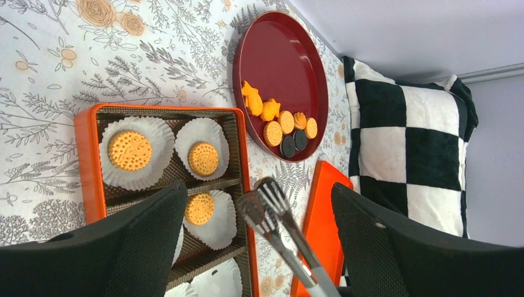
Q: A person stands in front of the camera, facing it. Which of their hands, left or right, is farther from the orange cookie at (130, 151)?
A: Left
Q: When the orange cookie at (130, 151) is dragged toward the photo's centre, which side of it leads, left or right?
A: Right
